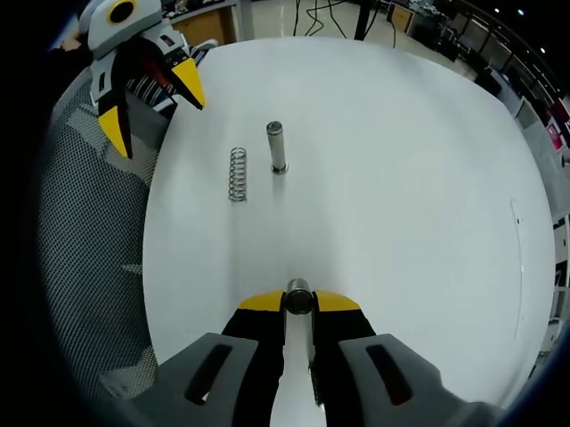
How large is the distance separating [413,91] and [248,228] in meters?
0.348

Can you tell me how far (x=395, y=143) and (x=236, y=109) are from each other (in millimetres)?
200

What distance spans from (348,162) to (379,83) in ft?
0.623

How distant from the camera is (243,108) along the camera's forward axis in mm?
209

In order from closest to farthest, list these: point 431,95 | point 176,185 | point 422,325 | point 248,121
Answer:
point 422,325 < point 176,185 < point 248,121 < point 431,95

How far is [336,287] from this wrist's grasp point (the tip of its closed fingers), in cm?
3.5

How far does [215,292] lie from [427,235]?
207 mm

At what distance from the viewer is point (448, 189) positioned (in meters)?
0.169

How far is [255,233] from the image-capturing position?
15.7 centimetres

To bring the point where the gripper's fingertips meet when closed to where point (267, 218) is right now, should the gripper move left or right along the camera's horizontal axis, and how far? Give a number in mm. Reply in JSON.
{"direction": "left", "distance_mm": 25}

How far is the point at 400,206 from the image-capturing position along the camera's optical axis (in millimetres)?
163

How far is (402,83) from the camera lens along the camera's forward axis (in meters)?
0.238

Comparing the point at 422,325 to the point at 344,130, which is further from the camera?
the point at 344,130

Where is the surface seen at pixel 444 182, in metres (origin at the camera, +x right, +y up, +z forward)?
(0.185, 0.034, 0.172)

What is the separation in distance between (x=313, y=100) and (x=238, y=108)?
9.6 cm

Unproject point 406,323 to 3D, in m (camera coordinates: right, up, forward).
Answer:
(0.104, -0.103, 0.126)

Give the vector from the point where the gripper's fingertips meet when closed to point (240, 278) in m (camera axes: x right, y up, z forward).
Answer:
(-0.047, 0.006, 0.019)

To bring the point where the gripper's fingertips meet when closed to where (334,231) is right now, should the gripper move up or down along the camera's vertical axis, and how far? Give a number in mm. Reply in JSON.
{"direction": "up", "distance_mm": 44}

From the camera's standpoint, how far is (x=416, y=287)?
13.7 cm

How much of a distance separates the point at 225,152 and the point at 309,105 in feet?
0.383

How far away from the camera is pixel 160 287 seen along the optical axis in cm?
14.0

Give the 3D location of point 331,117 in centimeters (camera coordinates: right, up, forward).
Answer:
(4.6, 10.9, 19.9)

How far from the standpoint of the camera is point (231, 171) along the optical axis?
175 mm

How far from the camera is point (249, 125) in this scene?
197mm

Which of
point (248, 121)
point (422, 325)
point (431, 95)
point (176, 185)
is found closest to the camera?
point (422, 325)

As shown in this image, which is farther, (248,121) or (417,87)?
(417,87)

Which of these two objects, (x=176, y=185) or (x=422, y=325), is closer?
(x=422, y=325)
